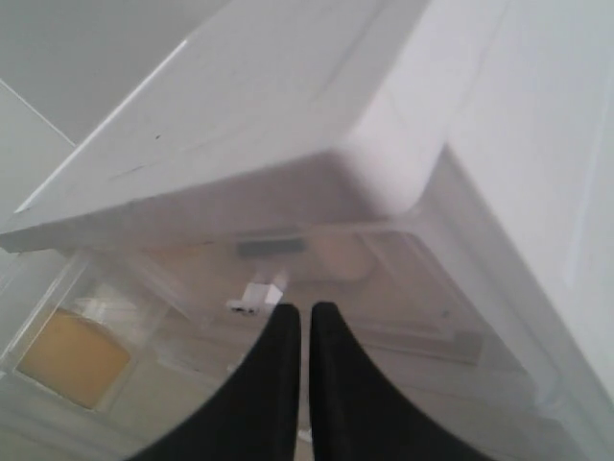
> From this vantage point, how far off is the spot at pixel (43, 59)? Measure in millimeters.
690 millimeters.
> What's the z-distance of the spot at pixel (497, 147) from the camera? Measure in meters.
0.117 meters.
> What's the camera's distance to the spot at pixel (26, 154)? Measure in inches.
33.6 inches.
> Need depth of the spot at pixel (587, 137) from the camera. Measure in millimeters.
156 millimeters.
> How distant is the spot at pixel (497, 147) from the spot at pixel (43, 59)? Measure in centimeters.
74.1 centimeters.
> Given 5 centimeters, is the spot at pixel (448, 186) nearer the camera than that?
No.
